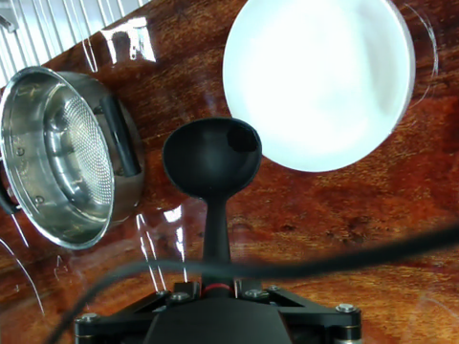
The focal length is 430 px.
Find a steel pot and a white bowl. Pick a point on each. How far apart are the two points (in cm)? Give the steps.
Steel pot: pixel (59, 152), depth: about 77.1 cm
White bowl: pixel (321, 77), depth: about 46.8 cm
Offset in the image plane: about 40.1 cm
Depth offset = 77.1 - 46.8 = 30.3 cm
Total distance = sqrt(offset in the image plane^2 + depth offset^2) = sqrt(40.1^2 + 30.3^2) = 50.3 cm
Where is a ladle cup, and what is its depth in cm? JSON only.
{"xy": [209, 157], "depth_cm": 31.6}
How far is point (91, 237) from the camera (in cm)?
66.5
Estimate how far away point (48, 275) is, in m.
0.94
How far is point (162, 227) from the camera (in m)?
0.69
